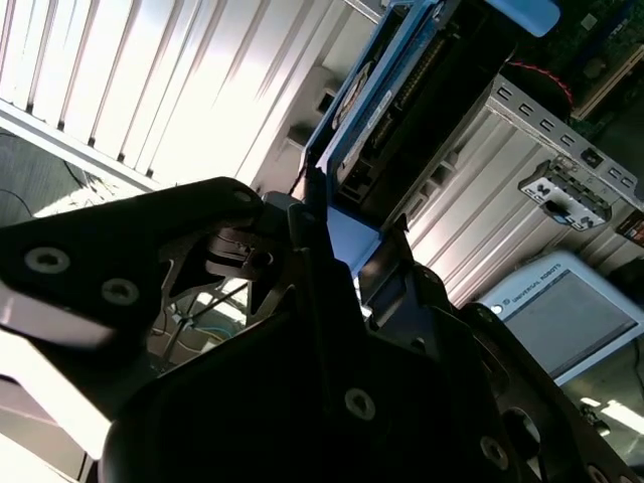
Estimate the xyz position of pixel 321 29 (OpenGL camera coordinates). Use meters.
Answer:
(0.001, 0.230, -0.432)

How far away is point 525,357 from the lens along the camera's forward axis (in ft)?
0.36

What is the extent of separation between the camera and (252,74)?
45.8 cm

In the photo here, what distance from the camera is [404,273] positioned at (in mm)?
125

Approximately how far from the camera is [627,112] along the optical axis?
438 mm

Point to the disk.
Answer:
(403,112)

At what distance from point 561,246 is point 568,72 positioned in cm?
23.6

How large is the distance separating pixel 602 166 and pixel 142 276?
0.36m

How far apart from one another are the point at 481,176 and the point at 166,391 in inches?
20.24

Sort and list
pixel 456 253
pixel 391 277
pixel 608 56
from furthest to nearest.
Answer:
pixel 456 253 → pixel 608 56 → pixel 391 277

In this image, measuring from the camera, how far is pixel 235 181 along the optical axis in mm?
112

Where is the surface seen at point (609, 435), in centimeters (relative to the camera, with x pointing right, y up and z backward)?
(153.3, -103.7, -208.9)

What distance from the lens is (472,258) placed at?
0.57 m

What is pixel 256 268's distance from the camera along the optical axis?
4.36 inches

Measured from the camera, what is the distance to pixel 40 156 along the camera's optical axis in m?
1.40

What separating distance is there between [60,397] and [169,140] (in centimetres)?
48.7

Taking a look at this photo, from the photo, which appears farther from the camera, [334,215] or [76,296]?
[334,215]
